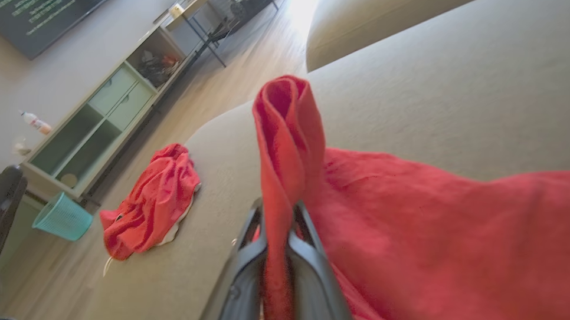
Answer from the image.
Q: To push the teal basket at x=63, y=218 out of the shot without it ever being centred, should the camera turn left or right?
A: Right.
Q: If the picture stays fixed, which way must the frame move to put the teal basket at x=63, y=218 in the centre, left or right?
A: Left.
